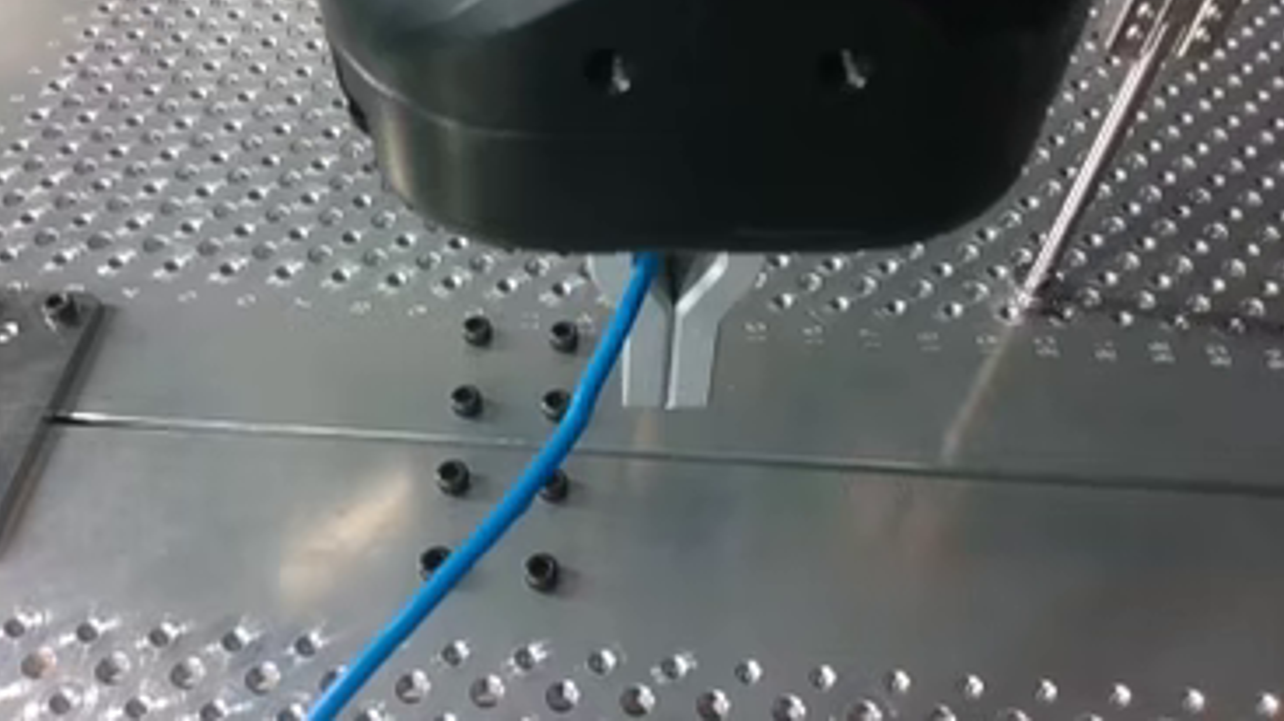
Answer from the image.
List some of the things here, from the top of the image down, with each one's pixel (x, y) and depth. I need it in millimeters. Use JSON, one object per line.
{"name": "black bolt", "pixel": [61, 309], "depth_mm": 357}
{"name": "black bolt", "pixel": [477, 330], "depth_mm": 366}
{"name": "black bolt", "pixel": [565, 337], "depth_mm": 360}
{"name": "black bolt", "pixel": [467, 400], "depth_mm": 346}
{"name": "black bolt", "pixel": [554, 404], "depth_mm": 346}
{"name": "black bolt", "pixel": [453, 477], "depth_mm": 327}
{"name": "black bolt", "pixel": [540, 568], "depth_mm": 307}

